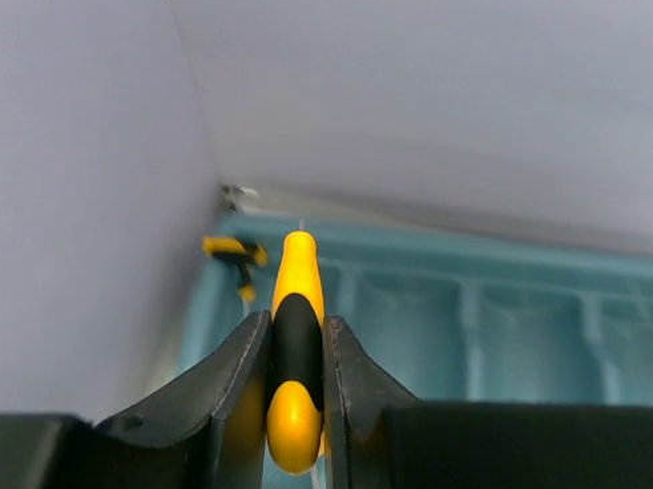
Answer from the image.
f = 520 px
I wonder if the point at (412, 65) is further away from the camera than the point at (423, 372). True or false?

False.

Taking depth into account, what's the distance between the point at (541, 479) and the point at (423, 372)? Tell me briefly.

About 50.2 cm apart.

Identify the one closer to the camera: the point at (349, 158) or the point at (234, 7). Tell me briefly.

The point at (234, 7) is closer to the camera.

